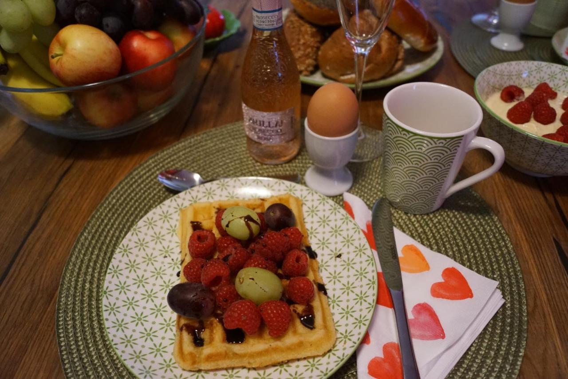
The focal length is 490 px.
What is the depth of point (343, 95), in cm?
40.8
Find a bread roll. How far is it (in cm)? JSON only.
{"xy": [345, 58], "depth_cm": 53.7}
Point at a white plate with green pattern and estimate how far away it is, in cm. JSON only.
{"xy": [402, 76], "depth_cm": 55.8}
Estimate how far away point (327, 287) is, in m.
0.370
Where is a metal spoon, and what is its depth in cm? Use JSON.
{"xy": [195, 178], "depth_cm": 46.1}
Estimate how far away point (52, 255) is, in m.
0.405
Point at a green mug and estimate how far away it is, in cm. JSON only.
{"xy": [430, 145], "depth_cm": 37.5}
